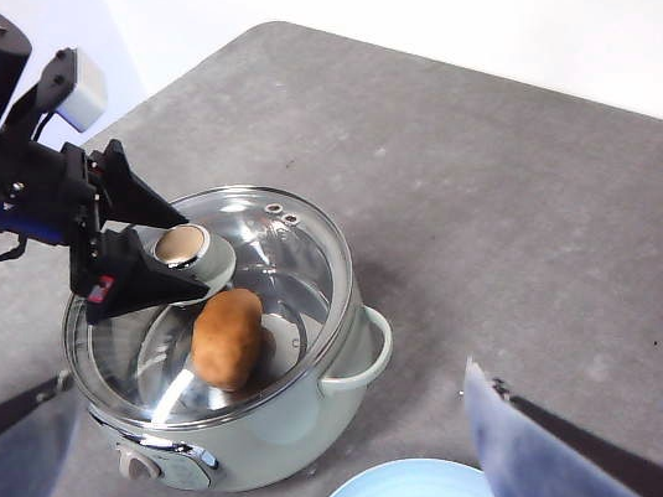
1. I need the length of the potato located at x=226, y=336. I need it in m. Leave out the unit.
0.08
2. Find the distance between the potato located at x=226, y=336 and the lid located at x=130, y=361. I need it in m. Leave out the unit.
0.11
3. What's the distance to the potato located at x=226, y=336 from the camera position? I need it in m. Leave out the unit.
0.46
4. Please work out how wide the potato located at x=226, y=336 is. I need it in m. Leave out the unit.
0.06
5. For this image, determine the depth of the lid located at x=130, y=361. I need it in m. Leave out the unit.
0.51
